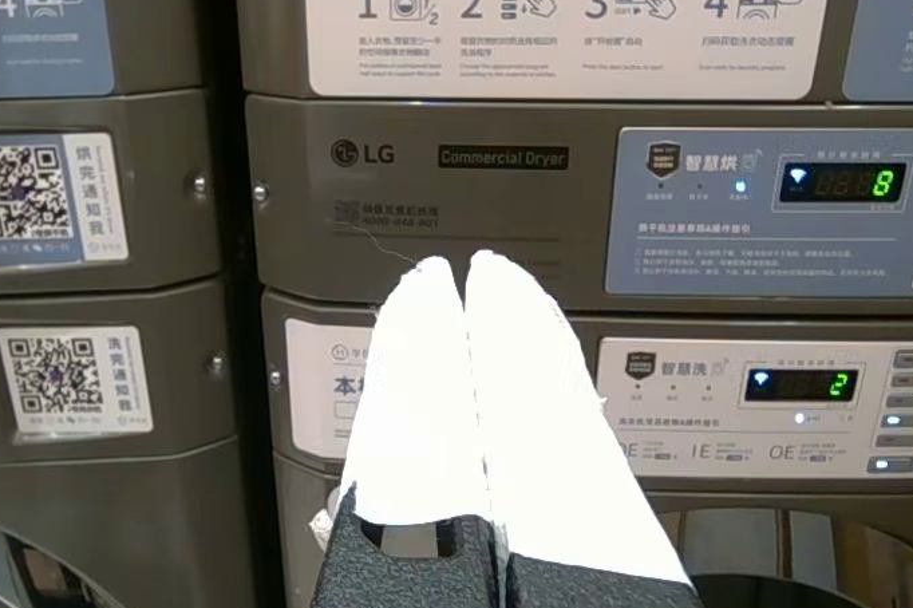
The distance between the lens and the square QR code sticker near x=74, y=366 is 0.618 m.
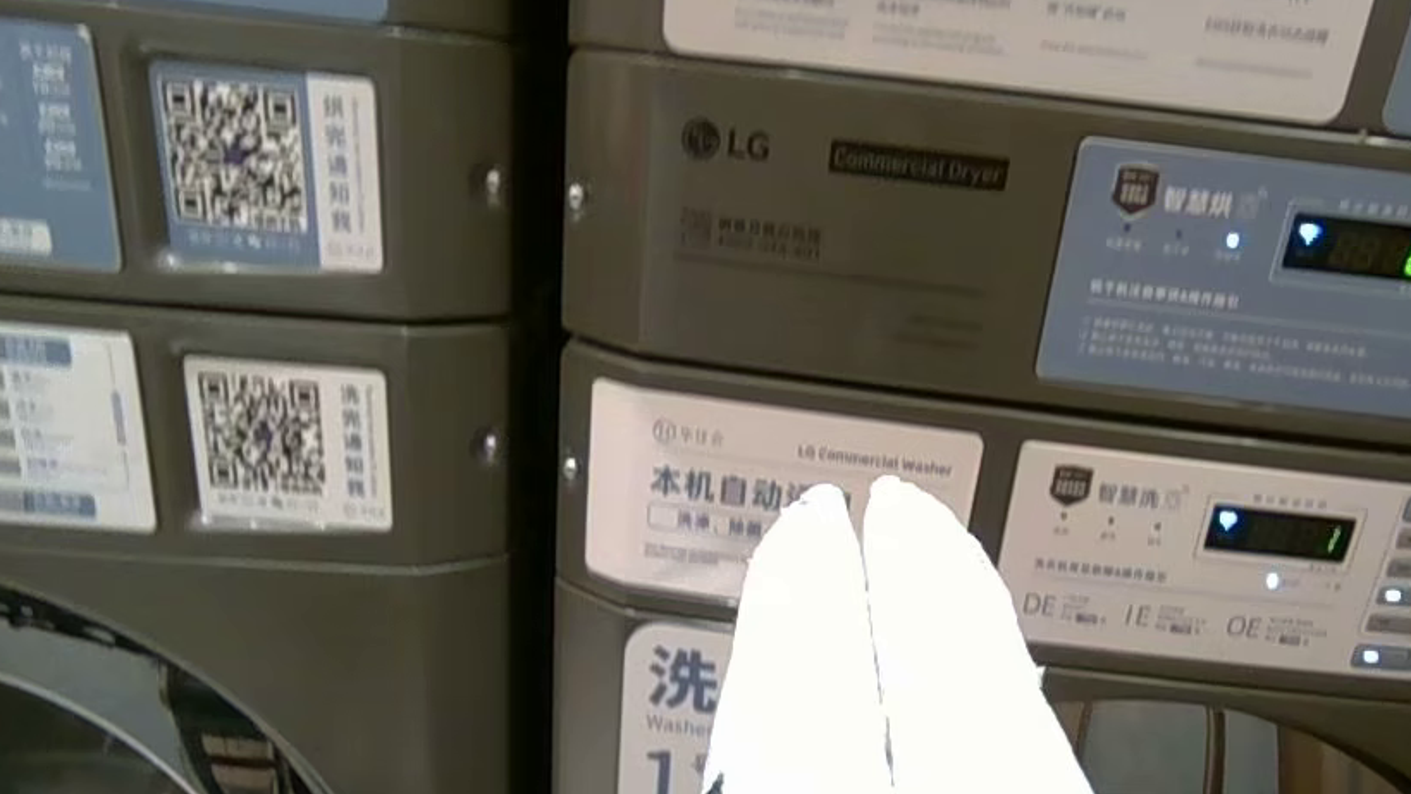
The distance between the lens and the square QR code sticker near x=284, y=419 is 0.565 m.
